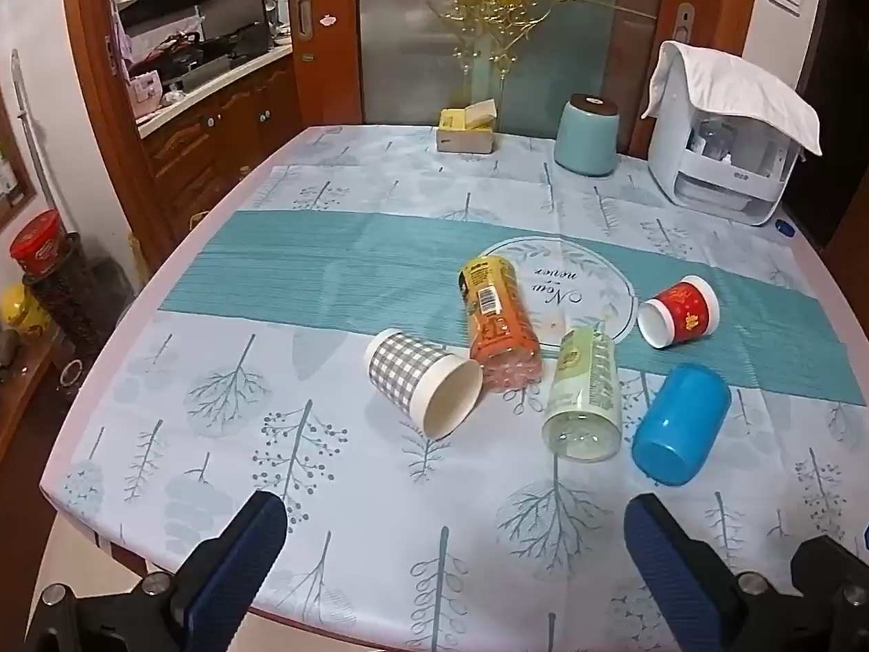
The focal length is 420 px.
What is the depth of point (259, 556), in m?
0.093
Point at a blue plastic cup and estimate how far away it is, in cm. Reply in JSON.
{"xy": [679, 428], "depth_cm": 31.7}
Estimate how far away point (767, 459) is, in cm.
35.8
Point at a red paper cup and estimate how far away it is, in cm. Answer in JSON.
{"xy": [679, 313], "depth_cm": 40.8}
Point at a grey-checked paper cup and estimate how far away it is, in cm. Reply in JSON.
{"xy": [434, 385], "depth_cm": 31.9}
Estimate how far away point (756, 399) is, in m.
0.406
